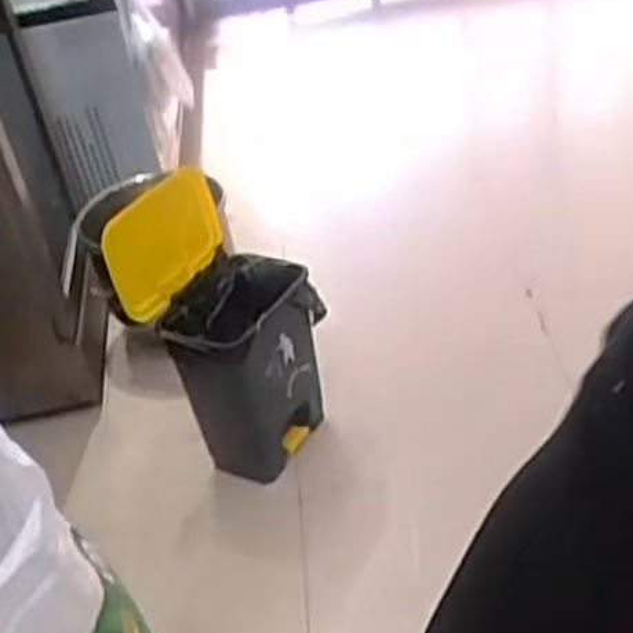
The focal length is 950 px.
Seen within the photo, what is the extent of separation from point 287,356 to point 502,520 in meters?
1.429

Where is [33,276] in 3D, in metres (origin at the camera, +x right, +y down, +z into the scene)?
(-0.588, -0.083, 1.980)

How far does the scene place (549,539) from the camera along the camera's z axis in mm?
412

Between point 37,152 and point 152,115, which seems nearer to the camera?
point 37,152

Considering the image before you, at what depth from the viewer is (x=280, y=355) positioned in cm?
181.9

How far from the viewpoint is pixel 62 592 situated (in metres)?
0.915

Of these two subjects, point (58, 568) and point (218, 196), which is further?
point (218, 196)

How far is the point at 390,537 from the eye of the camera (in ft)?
6.266

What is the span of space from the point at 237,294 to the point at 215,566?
1.629 feet

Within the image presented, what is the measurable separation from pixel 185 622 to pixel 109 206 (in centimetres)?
90.4

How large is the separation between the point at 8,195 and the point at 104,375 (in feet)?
1.567

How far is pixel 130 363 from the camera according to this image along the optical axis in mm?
2140

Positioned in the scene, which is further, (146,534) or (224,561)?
(146,534)

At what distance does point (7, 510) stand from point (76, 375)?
36.42 inches

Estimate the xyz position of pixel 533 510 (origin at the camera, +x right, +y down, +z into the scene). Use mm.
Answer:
(92, 82, 410)

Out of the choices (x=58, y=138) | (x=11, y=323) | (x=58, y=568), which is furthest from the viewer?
(x=58, y=138)

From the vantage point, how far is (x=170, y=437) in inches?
84.62

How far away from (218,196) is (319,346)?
0.378 m

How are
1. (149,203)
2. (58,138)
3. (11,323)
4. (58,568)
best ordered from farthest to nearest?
(58,138) > (11,323) > (149,203) > (58,568)

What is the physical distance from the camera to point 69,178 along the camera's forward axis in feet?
7.408

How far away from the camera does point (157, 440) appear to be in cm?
214.6

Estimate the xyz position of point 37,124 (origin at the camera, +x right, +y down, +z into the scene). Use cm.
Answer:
(-62.5, -42.9, 211.3)

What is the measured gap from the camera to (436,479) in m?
2.024
